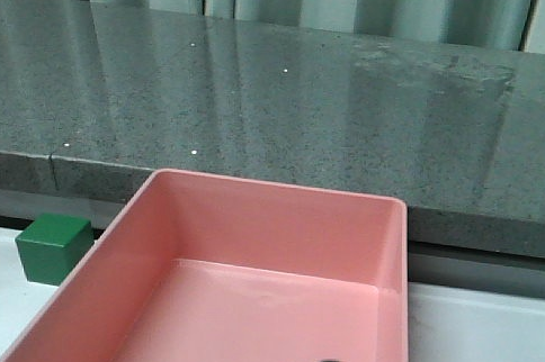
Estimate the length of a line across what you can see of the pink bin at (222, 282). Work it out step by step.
Real size ~ 23.9 cm
Edge pixels: (5, 354), (407, 354)
Size in pixels = 407 - 5 = 402 px
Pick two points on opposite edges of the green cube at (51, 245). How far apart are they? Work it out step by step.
Real size ~ 7.1 cm
Edge pixels: (24, 273), (79, 218)
Size in pixels = sqrt((79 - 24)**2 + (273 - 218)**2) = 78 px
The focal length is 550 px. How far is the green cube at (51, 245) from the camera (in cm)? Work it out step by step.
Depth = focal length * real size / size in pixels = 550 * 7.1 / 78 = 50.1 cm
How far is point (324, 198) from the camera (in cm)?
50.6
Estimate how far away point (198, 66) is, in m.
0.808
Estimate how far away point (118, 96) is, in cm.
68.6
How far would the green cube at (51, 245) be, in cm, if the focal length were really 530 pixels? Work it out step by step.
Depth = focal length * real size / size in pixels = 530 * 7.1 / 78 = 48.2 cm
